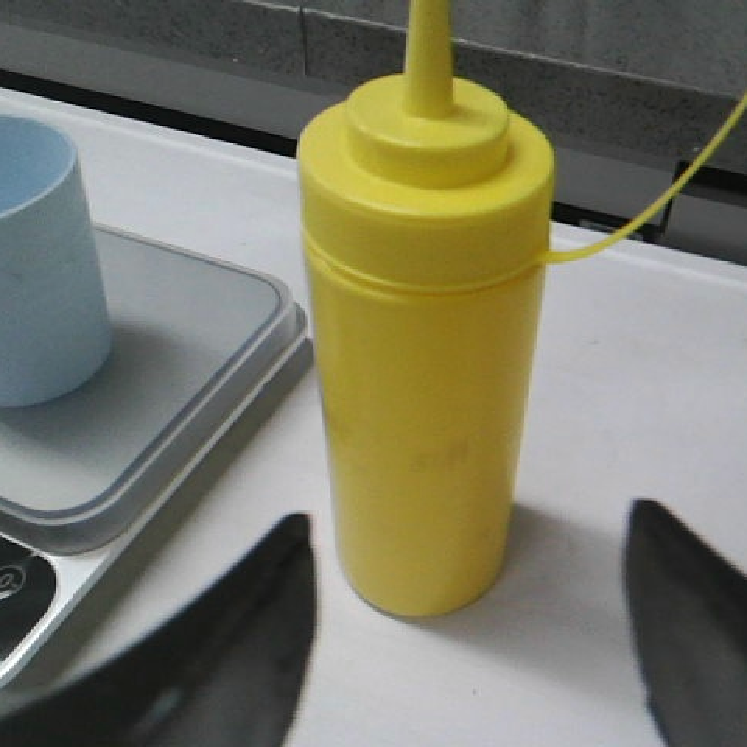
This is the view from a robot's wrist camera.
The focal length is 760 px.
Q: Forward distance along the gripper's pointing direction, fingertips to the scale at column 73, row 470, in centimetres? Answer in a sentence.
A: The remaining forward travel before the fingers are even with the scale at column 73, row 470 is 13.2 centimetres.
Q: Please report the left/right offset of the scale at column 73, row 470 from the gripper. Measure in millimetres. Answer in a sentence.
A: Measured sideways from the fingers, the position of the scale at column 73, row 470 is 136 millimetres to the left.
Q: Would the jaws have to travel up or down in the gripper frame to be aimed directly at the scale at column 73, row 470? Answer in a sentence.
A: To aim directly at the scale at column 73, row 470, the end effector must shift, in its own frame, down.
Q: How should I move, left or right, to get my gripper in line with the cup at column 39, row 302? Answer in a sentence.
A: To bring the tool in line with the cup at column 39, row 302, nudge it left.
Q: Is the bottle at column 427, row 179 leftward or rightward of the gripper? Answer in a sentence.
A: To line up with the bottle at column 427, row 179, the gripper must shift left.
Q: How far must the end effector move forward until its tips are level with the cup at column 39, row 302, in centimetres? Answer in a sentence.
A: The remaining forward travel before the fingers are even with the cup at column 39, row 302 is 14.0 centimetres.
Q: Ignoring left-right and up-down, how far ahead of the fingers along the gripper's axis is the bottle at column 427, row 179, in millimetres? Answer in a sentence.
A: Looking down the gripper's axis, the fingertips are behind the bottle at column 427, row 179 by 70 millimetres.
